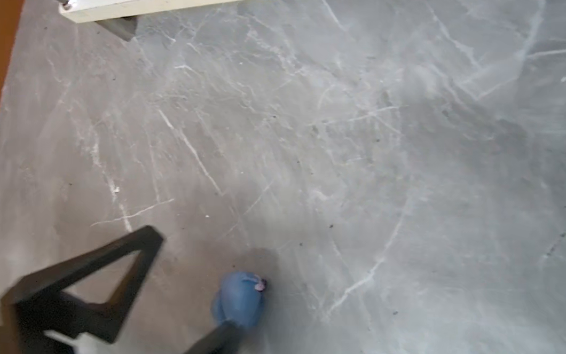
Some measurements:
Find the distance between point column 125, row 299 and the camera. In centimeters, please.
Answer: 22.4 cm.
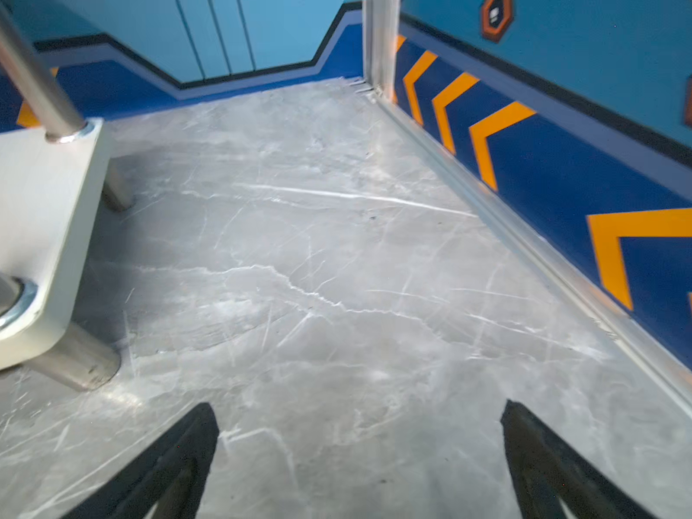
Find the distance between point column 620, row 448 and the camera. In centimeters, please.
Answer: 14.5 cm.
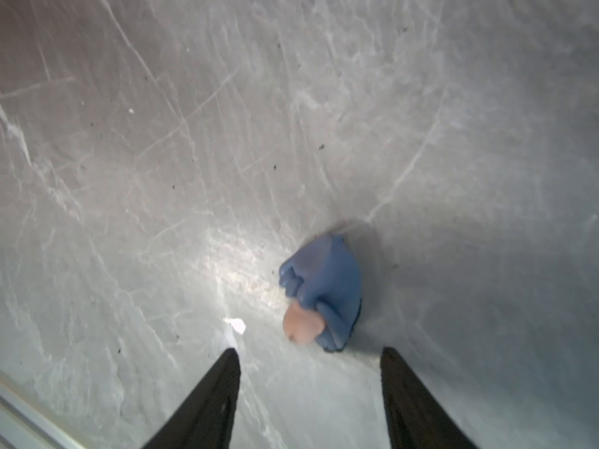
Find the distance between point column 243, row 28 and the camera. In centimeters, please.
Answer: 12.6 cm.
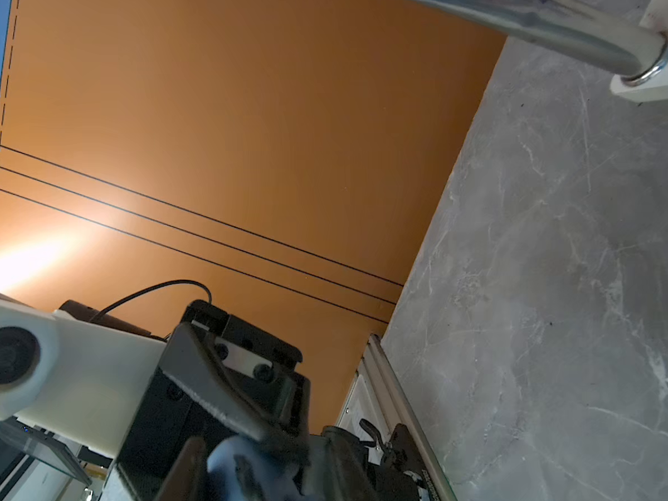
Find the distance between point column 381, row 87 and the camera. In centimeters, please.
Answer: 62.3 cm.
